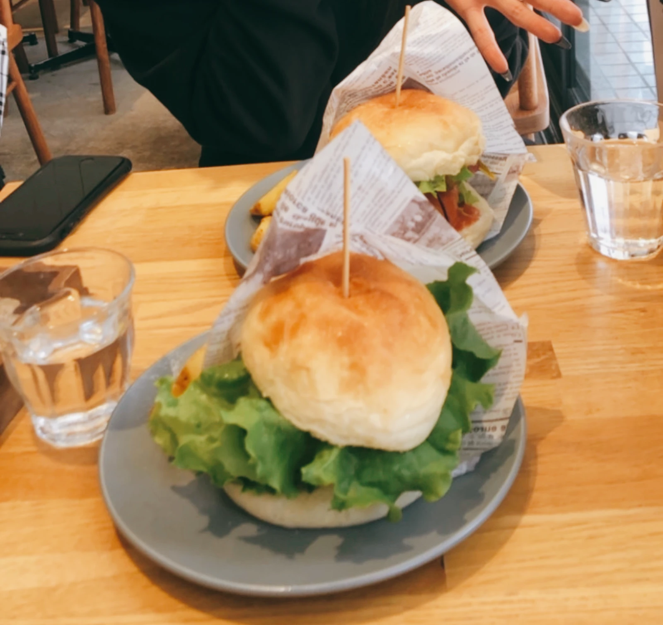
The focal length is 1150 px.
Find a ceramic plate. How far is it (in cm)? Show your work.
Location: (261, 546)
Edge pixels: (105, 497), (470, 533)
Size in pixels = √((470 - 105)² + (533 - 497)²) = 367 px
Real size ≈ 19.7 cm
Distance = focal length · real size / size in pixels = 1150 · 19.7 / 367 = 61.7 cm
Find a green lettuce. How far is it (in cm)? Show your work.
Location: (308, 461)
Edge pixels: (165, 451), (491, 398)
Size in pixels = √((491 - 165)² + (451 - 398)²) = 330 px
Real size ≈ 17.4 cm
Distance = focal length · real size / size in pixels = 1150 · 17.4 / 330 = 60.6 cm
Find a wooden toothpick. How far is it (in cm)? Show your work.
Location: (347, 227)
Edge pixels: (345, 296), (347, 158)
Size in pixels = √((347 - 345)² + (296 - 158)²) = 138 px
Real size ≈ 7.3 cm
Distance = focal length · real size / size in pixels = 1150 · 7.3 / 138 = 60.8 cm
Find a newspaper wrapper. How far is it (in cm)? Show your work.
Location: (388, 239)
Edge pixels: (287, 188), (523, 371)
Size in pixels = √((523 - 287)² + (371 - 188)²) = 299 px
Real size ≈ 16.9 cm
Distance = focal length · real size / size in pixels = 1150 · 16.9 / 299 = 65.0 cm
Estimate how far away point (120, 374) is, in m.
0.744
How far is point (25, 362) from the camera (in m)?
0.701
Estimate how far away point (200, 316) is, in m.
0.846
